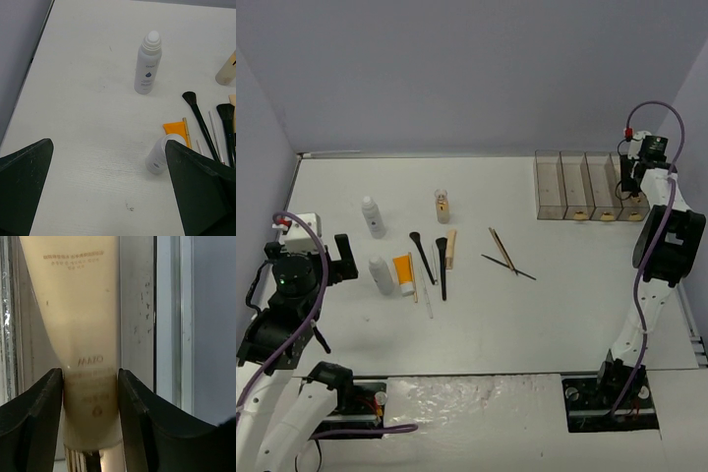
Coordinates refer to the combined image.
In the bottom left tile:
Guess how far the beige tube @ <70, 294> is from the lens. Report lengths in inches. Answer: 5.1
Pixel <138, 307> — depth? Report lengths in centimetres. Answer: 21.4
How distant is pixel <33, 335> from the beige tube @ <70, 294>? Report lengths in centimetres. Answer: 7.6
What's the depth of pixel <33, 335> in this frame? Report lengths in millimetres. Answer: 195
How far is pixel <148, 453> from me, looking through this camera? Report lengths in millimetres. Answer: 72
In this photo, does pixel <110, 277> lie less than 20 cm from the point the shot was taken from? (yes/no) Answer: Yes.
